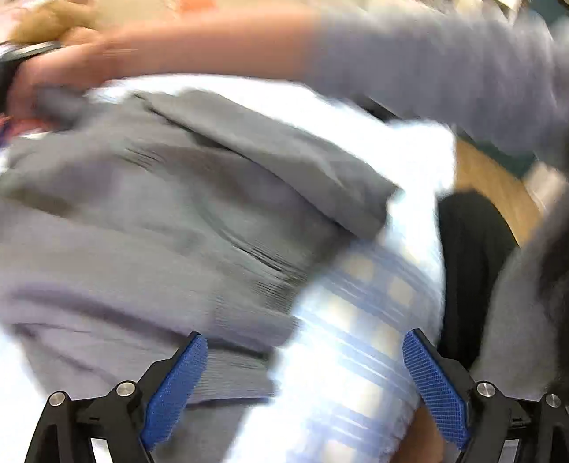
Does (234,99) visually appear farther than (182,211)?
Yes

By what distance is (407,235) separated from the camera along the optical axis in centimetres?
31.0

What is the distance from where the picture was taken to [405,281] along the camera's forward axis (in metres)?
0.266

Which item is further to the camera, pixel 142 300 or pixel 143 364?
pixel 142 300

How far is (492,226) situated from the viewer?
0.316 m

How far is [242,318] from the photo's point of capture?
0.191m

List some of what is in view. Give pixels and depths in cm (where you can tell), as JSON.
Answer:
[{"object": "bed sheet", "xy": [358, 354], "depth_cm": 20.6}, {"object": "grey sleeve", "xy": [433, 71]}]

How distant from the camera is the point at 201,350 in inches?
3.91

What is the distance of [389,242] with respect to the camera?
0.296m

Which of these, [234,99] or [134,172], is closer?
[134,172]

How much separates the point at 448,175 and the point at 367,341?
0.395 m

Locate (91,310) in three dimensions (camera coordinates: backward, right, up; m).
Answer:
(-0.181, -0.164, -0.060)

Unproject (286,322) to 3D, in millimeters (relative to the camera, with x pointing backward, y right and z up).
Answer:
(-210, 1, -73)

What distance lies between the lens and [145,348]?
0.170 m

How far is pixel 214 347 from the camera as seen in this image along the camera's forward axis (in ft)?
0.589

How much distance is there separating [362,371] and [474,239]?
252 millimetres

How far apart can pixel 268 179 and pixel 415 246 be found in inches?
7.46

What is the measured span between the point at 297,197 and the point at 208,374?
7.98 inches
